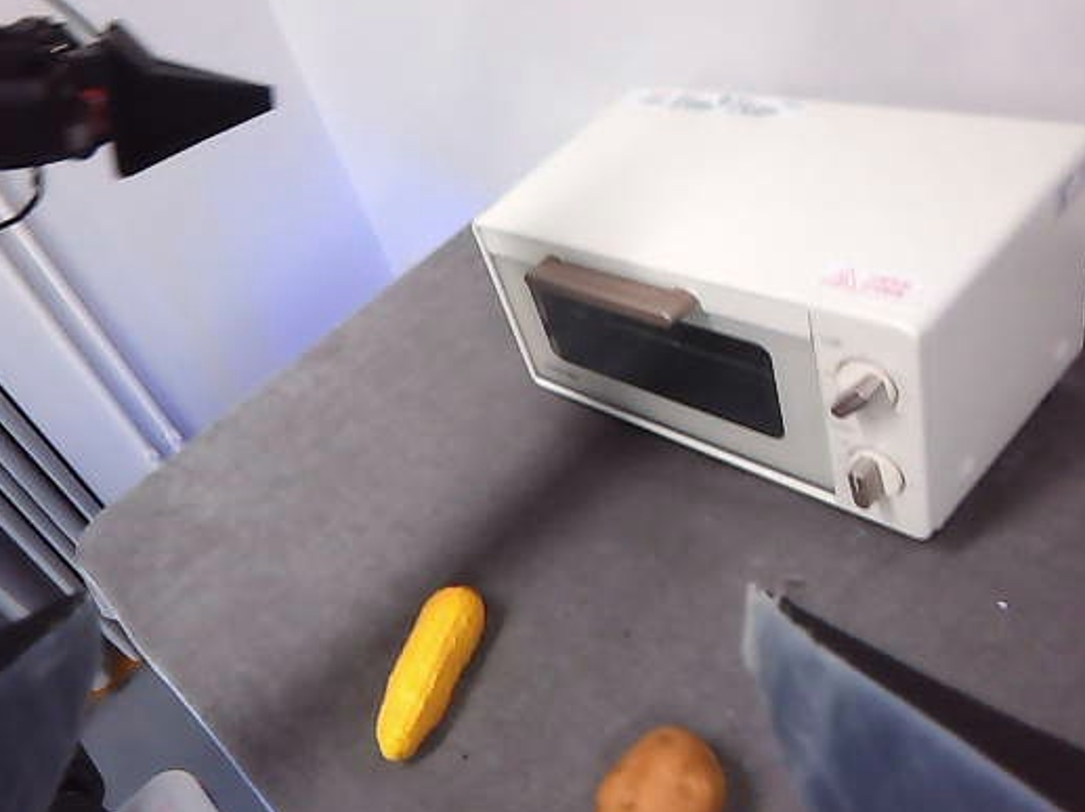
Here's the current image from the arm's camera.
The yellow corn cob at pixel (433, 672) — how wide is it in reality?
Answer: Close to 0.045 m.
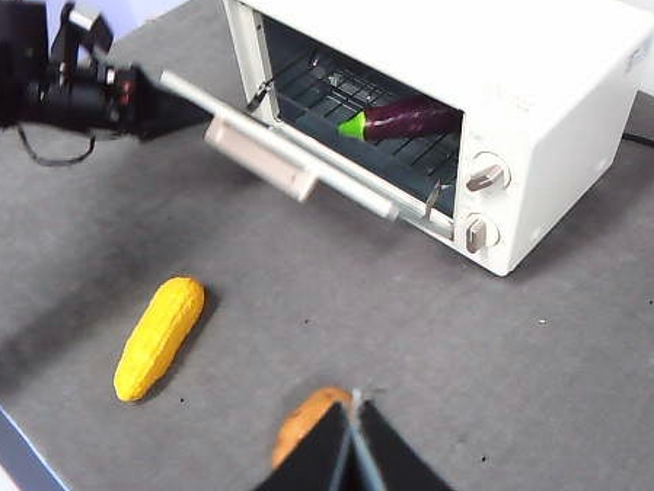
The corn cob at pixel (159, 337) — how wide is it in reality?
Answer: Close to 0.047 m.
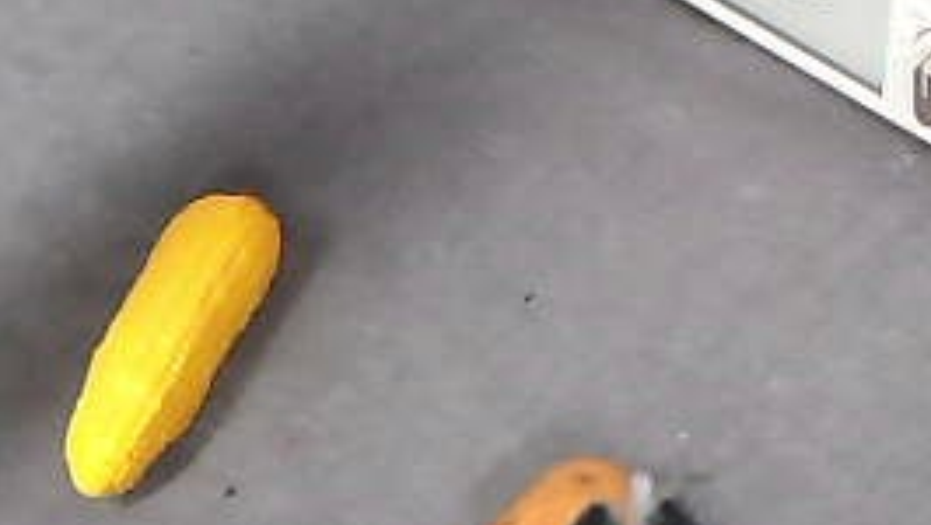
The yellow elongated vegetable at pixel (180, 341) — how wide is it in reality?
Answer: Close to 0.045 m.
